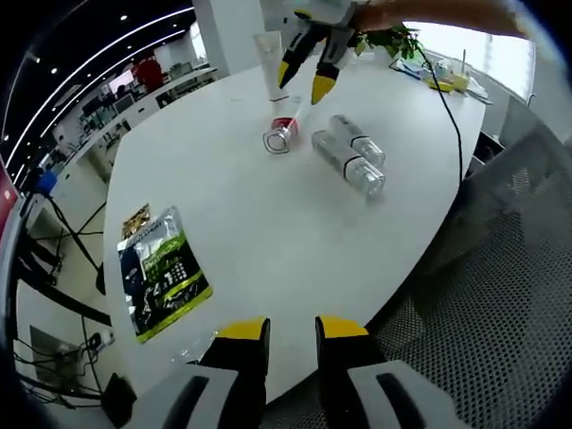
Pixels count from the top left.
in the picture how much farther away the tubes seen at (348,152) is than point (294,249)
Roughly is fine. 37 millimeters more distance.
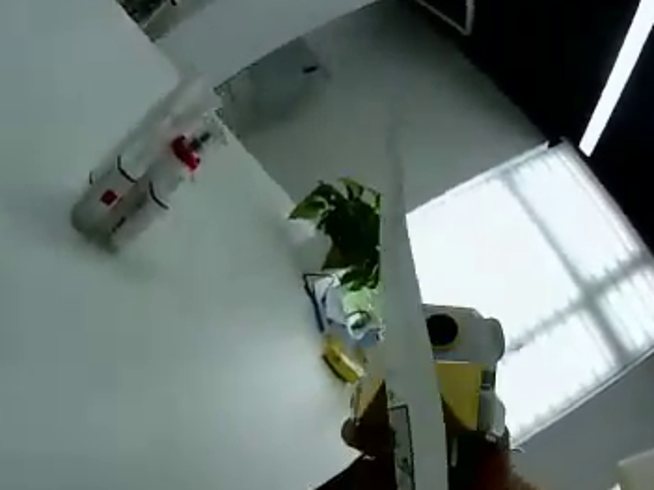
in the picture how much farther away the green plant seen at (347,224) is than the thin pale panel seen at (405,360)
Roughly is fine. 1103 millimeters more distance.
